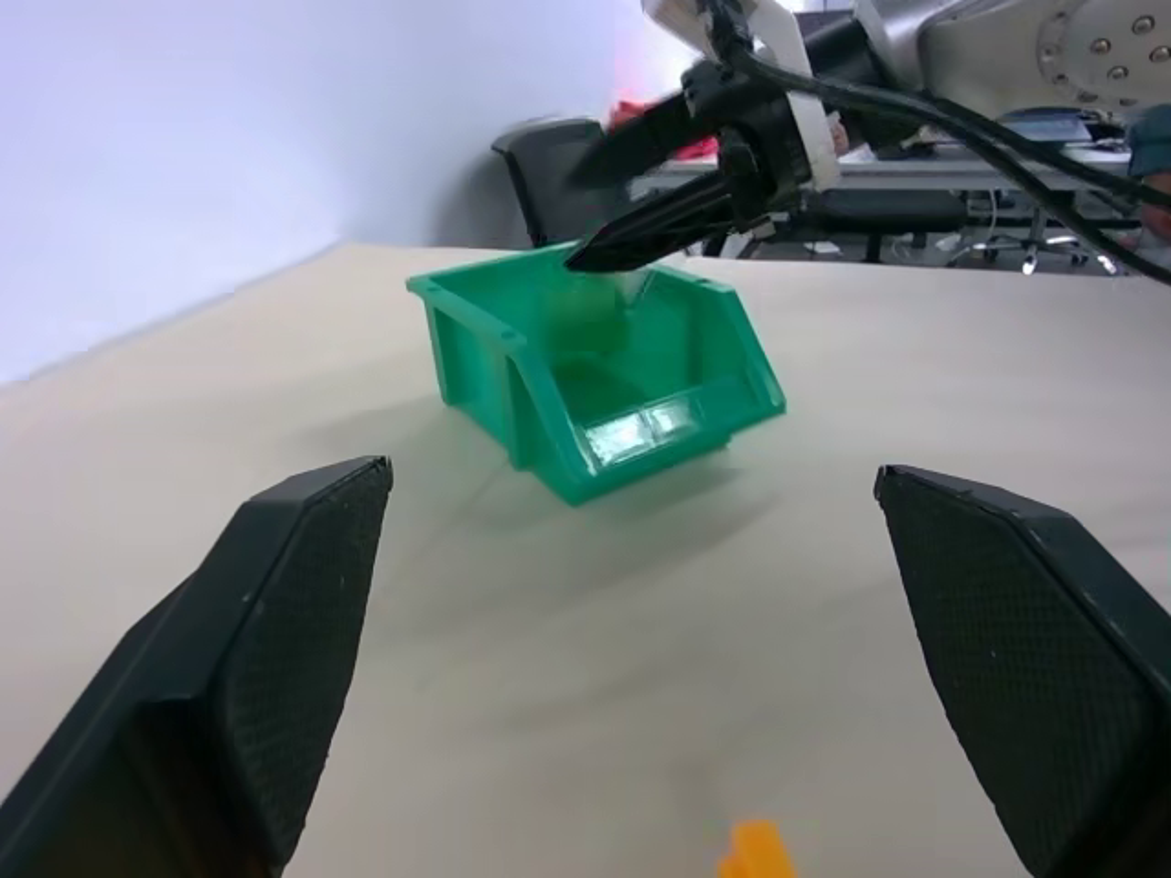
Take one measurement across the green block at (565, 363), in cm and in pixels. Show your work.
Real size ≈ 16.8 cm
Endpoints: (456, 406), (736, 298)
Size in pixels = √((736 − 456)² + (406 − 298)²) = 300 px
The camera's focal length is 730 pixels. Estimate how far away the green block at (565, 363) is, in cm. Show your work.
Depth = focal length × real size ÷ size in pixels = 730 × 16.8 ÷ 300 = 40.9 cm
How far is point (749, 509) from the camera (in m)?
0.31
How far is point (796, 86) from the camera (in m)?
0.24
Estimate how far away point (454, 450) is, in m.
0.38
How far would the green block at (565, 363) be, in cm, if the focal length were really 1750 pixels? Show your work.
Depth = focal length × real size ÷ size in pixels = 1750 × 16.8 ÷ 300 = 98.0 cm
